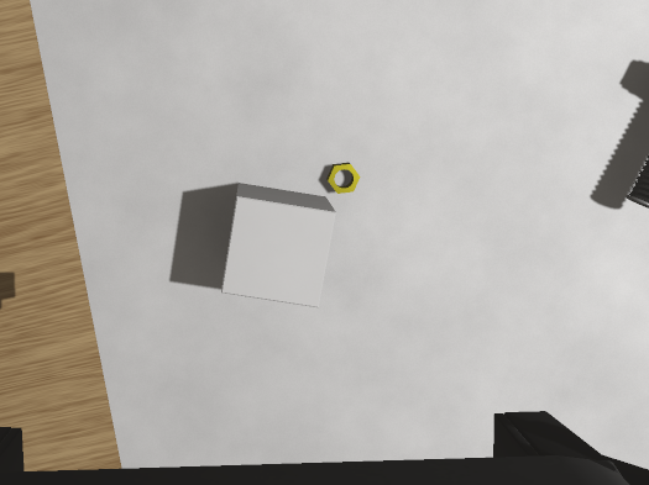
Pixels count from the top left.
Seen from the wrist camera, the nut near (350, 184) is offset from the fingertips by 5.4 centimetres right.
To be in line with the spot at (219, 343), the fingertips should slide 2.1 centimetres left.
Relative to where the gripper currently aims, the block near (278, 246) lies 1.2 centimetres right and 0.3 centimetres up.
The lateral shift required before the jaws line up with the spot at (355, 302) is 6.0 centimetres right.
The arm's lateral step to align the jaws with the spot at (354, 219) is 5.8 centimetres right.
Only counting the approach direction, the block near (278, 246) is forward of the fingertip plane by 21.5 centimetres.
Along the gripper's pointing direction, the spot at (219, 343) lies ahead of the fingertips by 27.0 centimetres.
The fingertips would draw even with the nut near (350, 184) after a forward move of 25.9 centimetres.
